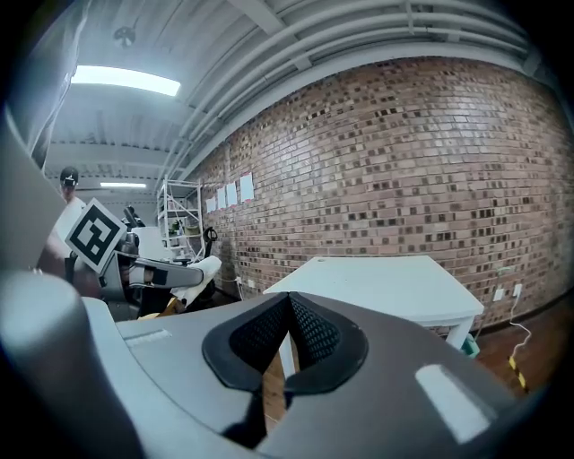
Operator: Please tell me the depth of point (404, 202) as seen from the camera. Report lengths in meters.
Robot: 0.695 m
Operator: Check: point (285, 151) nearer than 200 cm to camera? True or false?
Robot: True
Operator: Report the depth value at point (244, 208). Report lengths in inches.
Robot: 58.7 in
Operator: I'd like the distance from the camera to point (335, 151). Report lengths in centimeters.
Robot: 90.8 cm
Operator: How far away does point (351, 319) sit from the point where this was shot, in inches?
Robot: 2.5 in
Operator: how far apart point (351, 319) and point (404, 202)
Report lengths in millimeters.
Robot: 953 mm
